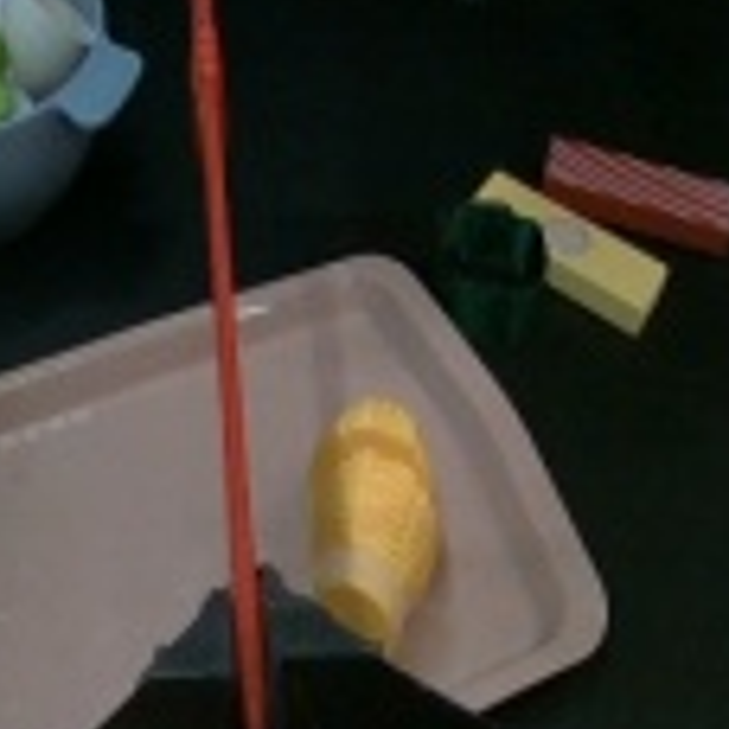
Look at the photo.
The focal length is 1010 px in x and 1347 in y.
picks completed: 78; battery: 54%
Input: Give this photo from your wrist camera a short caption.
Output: Yellow toy on a tray
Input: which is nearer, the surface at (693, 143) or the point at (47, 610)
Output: the point at (47, 610)
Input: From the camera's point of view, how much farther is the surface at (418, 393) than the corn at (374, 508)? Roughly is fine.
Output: about 7 cm
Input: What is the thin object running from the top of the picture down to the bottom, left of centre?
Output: It is a long, thin red stick.
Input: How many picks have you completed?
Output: I have completed 78 picks.
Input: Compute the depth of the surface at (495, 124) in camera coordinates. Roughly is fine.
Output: about 42 cm
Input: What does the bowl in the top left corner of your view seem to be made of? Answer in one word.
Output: Plastic
